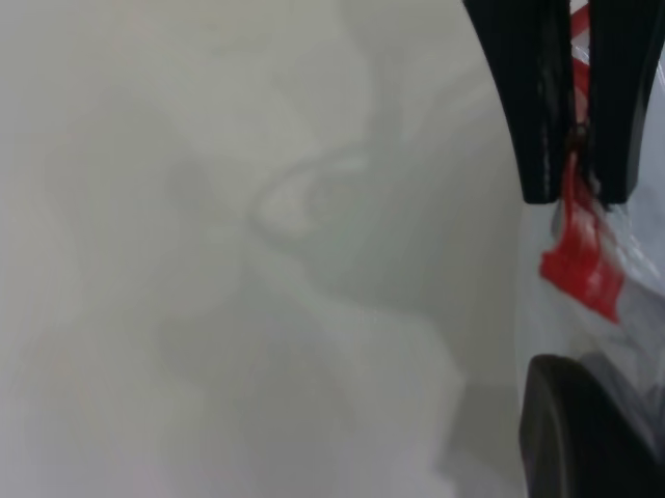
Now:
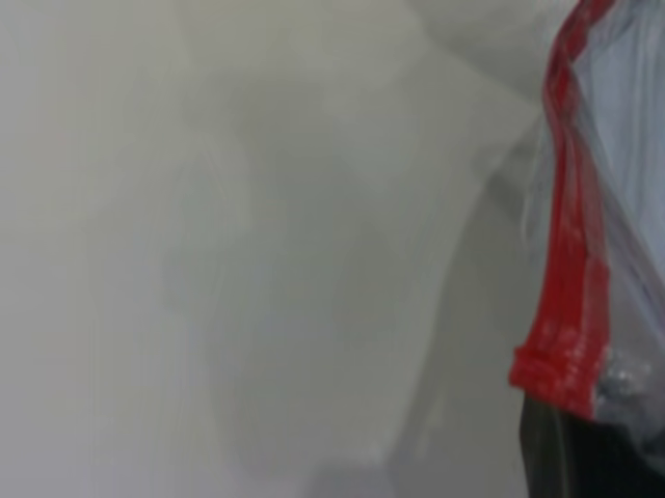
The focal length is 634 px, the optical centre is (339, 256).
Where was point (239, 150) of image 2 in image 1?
[165, 354]
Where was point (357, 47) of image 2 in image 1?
[276, 221]
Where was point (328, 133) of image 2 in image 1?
[256, 319]
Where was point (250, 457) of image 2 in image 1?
out of view
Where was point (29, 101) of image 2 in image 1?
out of view
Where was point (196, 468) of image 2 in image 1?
out of view
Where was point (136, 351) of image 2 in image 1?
out of view
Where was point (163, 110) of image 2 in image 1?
[81, 321]
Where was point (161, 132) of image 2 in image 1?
[81, 346]
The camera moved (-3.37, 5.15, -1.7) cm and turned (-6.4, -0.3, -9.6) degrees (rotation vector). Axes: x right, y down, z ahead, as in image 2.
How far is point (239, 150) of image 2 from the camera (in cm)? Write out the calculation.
Match in image 1: (165, 354)
Lens distortion: small
With the camera's turn undone = (165, 354) rotated by (6.4, 0.3, 9.6) degrees = (162, 253)
Shift in y = 253 - 150 = 103 px
Pixels from centre = 253 - 256 = -3 px
Depth = (focal length * move down - pixels from centre * move ahead) / shift = (634 * 5.15 - (-3) * (-1.7)) / 103 = (3265.1 - 5.1) / 103 = 3260 / 103 = 31.7 cm
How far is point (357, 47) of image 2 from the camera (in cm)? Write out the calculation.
Match in image 1: (276, 221)
Lens distortion: small
With the camera's turn undone = (276, 221) rotated by (6.4, 0.3, 9.6) degrees = (291, 140)
Shift in y = 140 - 47 = 93 px
Pixels from centre = 140 - 256 = -116 px
Depth = (focal length * move down - pixels from centre * move ahead) / shift = (634 * 5.15 - (-116) * (-1.7)) / 93 = (3265.1 - 197.2) / 93 = 3067.9 / 93 = 33.0 cm
